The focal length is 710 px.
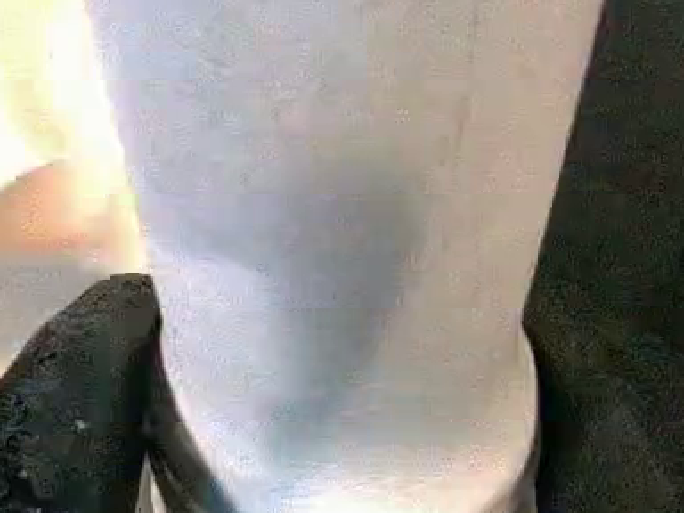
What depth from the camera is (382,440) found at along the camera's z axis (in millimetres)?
71

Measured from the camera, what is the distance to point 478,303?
0.216 ft

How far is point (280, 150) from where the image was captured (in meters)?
0.05

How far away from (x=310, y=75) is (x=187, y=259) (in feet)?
0.07

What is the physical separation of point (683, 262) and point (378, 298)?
0.16 meters

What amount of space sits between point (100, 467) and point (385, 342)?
32mm

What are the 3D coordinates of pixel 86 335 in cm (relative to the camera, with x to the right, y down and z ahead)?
(-3.0, 0.9, 7.9)

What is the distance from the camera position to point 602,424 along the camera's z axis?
7.5 centimetres

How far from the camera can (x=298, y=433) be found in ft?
0.23

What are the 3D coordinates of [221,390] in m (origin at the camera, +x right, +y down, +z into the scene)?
(-0.012, 0.014, 0.071)

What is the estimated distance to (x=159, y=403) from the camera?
8.0 centimetres

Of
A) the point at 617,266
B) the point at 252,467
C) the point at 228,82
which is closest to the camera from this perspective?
the point at 228,82

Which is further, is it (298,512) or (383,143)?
(298,512)

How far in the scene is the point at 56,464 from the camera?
0.06 metres

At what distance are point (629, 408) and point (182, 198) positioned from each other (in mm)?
49

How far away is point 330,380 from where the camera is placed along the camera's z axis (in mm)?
66

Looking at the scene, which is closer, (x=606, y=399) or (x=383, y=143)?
(x=383, y=143)
